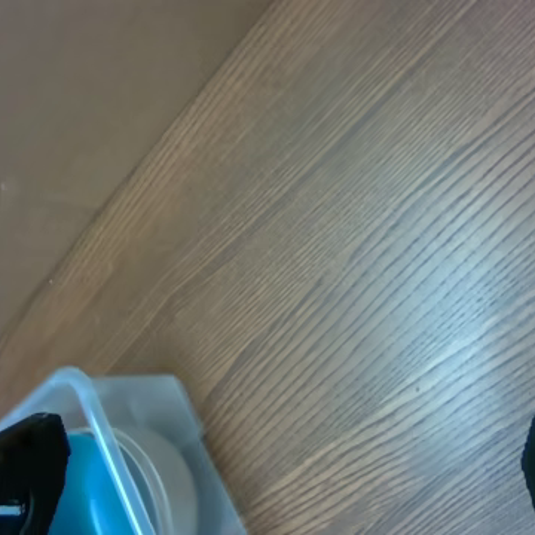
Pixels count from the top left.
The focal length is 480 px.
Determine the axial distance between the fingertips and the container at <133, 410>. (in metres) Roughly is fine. 0.29
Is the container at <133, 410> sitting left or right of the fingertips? left
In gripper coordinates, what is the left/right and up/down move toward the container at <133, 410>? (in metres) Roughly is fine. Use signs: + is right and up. [-0.15, -0.25]
